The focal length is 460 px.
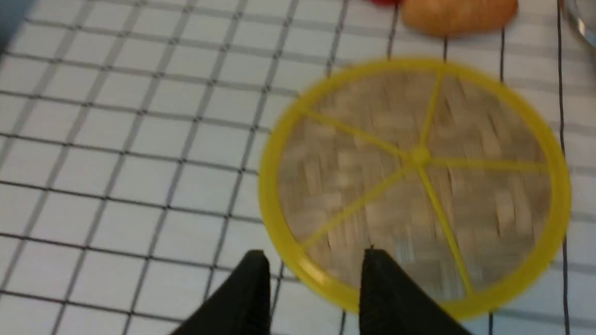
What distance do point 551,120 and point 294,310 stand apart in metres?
0.241

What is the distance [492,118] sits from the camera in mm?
333

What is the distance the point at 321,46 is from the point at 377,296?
1.080ft

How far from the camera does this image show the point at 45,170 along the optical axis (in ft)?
1.173

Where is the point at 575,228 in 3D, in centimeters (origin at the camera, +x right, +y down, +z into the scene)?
(19.2, 4.2, 31.7)

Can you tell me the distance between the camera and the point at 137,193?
346mm

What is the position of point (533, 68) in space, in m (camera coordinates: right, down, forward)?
(0.192, -0.081, 0.375)

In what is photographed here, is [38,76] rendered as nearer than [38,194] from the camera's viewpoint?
No

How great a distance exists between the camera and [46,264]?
32.8 centimetres

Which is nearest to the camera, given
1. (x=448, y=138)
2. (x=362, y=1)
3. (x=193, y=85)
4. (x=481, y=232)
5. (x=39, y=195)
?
(x=481, y=232)

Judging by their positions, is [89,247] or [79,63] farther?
[79,63]

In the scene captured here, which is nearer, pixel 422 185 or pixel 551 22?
pixel 422 185

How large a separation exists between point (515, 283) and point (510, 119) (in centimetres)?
12.0

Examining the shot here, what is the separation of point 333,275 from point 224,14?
0.851ft

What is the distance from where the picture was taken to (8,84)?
395 millimetres

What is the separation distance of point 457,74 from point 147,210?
0.841 ft

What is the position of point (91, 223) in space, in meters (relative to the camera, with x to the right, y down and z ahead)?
(-0.148, 0.040, 0.337)

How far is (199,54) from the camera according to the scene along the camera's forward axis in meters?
0.401

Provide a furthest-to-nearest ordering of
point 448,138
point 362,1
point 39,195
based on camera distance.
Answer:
point 362,1 > point 39,195 > point 448,138

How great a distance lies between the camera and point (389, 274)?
99 millimetres

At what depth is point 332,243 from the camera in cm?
29.9

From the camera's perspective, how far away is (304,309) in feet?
1.002

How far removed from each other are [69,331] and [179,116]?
0.171m
